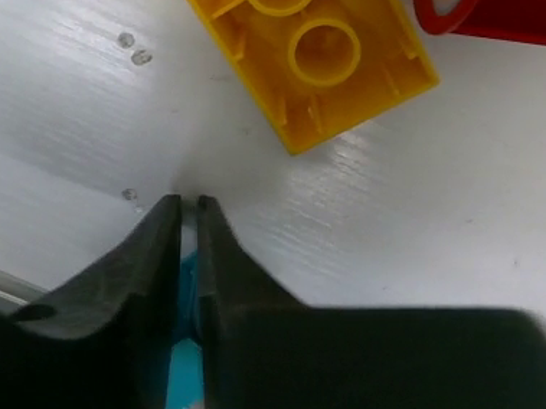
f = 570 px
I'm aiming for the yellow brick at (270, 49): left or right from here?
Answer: right
